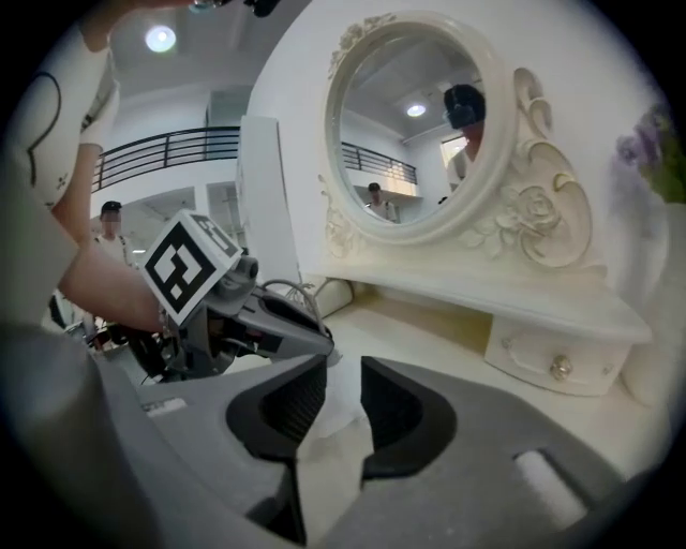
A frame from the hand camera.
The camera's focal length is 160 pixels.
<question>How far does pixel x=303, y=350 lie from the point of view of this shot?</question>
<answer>around 0.144 m</answer>
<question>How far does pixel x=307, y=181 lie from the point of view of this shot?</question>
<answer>around 0.685 m</answer>
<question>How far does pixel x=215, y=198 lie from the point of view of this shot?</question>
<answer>around 2.579 m</answer>
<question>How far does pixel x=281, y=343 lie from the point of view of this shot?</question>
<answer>around 0.131 m</answer>
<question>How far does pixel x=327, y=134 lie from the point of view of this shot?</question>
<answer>around 0.441 m</answer>
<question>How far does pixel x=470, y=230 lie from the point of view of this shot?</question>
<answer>around 0.229 m</answer>
